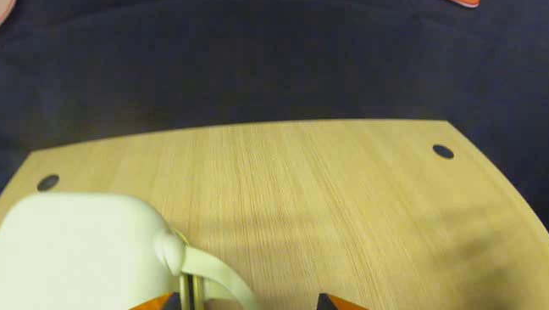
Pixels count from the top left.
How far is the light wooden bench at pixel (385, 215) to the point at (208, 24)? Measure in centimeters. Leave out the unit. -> 48.7
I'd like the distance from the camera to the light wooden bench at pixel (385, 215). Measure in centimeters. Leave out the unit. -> 44.0
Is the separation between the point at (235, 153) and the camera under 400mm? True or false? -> false
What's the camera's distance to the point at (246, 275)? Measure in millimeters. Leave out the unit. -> 344
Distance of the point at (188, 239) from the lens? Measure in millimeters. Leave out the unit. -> 393
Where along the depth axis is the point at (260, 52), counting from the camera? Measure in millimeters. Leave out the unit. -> 481
